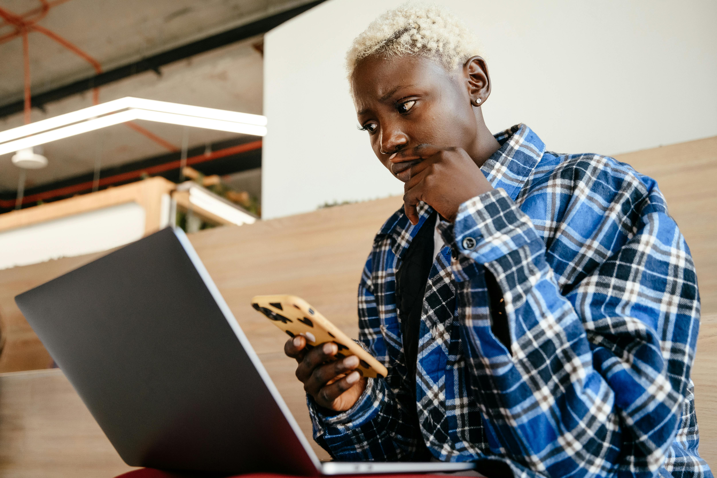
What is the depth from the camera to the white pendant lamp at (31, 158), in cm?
429.3
